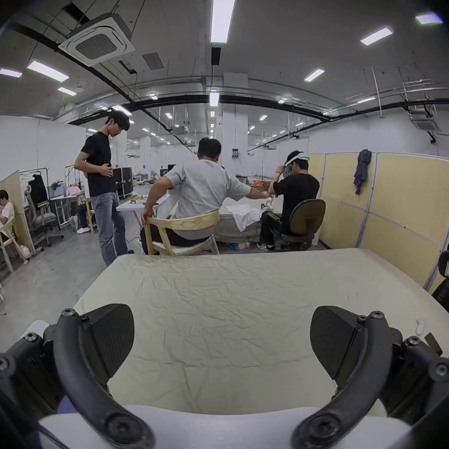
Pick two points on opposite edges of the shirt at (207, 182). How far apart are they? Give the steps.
Physical size ≈ 38.5 cm
Opposite edges: (203, 159), (213, 211)
Apparent size = √((213 - 203)² + (211 - 159)²) = 53 px
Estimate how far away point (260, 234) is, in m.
2.098
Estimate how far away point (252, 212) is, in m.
2.035
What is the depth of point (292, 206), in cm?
151.3
